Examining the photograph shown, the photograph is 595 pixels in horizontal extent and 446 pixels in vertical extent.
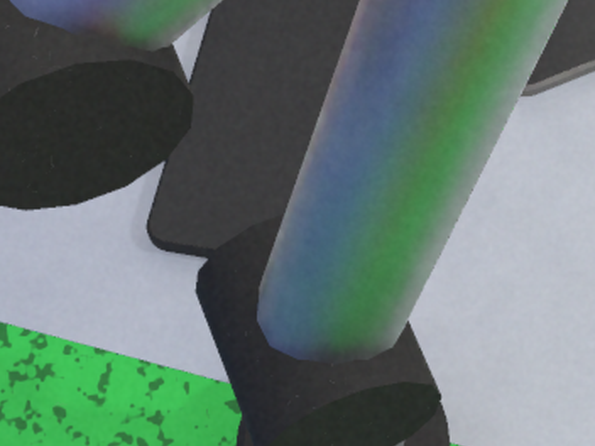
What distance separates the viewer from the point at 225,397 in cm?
74.1

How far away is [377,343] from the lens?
0.560 meters

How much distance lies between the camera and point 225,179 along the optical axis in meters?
0.779

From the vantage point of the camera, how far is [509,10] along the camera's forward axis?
1.386 feet

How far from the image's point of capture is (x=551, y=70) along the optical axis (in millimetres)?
786
